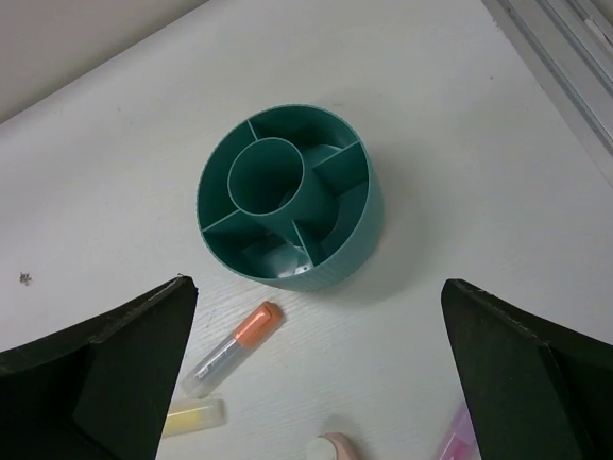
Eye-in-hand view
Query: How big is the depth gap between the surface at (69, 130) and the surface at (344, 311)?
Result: About 18.7 cm
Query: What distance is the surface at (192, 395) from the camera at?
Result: About 40.7 cm
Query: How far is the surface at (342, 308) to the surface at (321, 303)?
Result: About 2.1 cm
